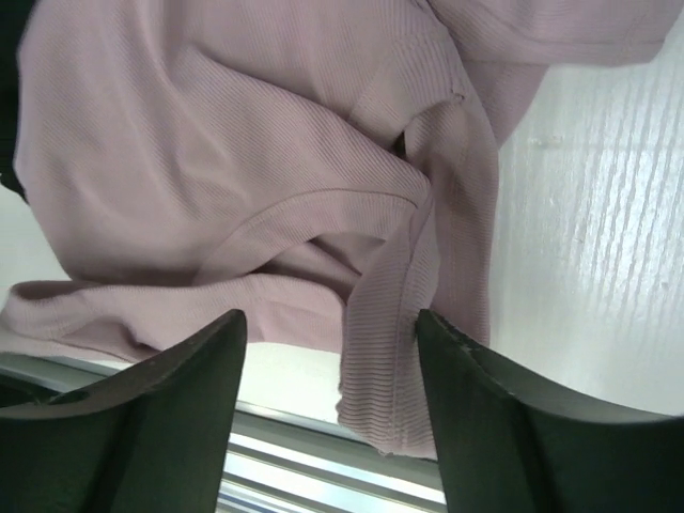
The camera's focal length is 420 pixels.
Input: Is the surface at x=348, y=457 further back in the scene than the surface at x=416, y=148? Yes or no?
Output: Yes
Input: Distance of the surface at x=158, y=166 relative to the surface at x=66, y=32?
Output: ~2.6 inches
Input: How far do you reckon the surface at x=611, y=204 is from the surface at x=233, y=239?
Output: ~7.2 inches
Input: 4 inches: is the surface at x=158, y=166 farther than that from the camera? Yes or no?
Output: Yes
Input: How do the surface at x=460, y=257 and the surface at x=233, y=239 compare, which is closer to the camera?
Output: The surface at x=460, y=257
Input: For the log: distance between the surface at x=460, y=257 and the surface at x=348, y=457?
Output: ~6.4 inches
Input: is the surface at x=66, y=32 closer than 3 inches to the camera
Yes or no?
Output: No
